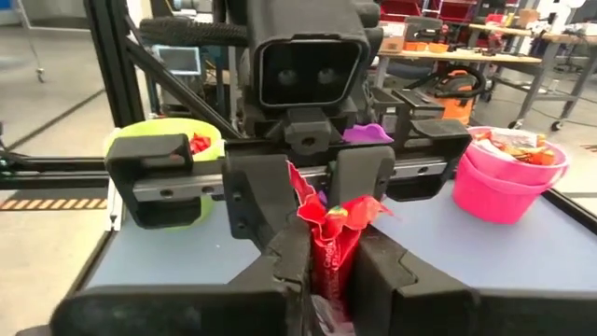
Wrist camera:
What's the distance between the point at (27, 89) and the point at (266, 63)? Give it in centimetres.
=> 435.1 cm
Give me the depth of the point at (27, 260). Give it in centimetres.
=> 134.9 cm
Depth of the point at (27, 89) from the viewer? Give it in centimetres.
=> 323.6 cm
distance the point at (347, 195) and the point at (297, 55)
Give it in centimetres.
=> 6.6 cm
Given the point at (440, 92) and the point at (297, 55), return the one farther from the camera.
=> the point at (440, 92)
